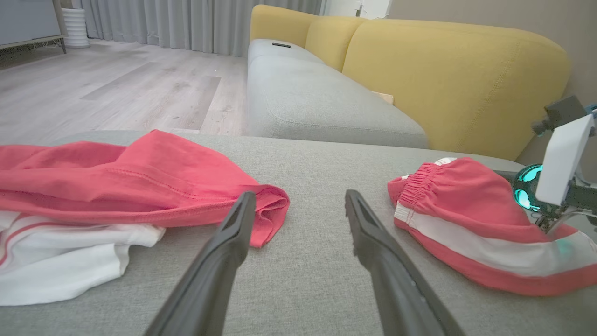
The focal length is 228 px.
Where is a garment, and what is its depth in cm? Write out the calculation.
Pixel: (456, 200)
Endpoints: (463, 275), (514, 200)
Apparent size = √((514 - 463)² + (275 - 200)²) = 91 px
Physical size ≈ 8.3 cm
Distance from the camera = focal length · physical size / apparent size = 228 · 8.3 / 91 = 20.8 cm
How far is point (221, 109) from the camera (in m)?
1.485
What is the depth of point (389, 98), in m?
1.021
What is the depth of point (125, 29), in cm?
286.8
